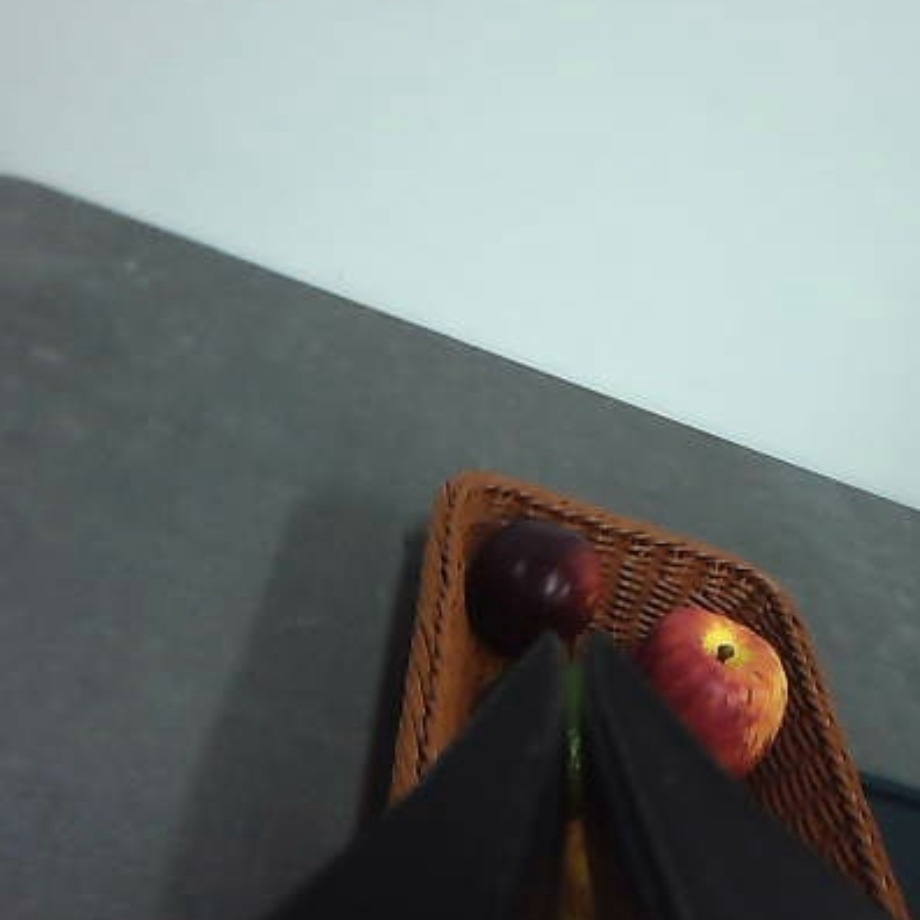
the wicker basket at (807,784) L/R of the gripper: right
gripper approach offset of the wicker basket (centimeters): 26.0
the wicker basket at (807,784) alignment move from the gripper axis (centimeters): right: 9.7, down: 23.4
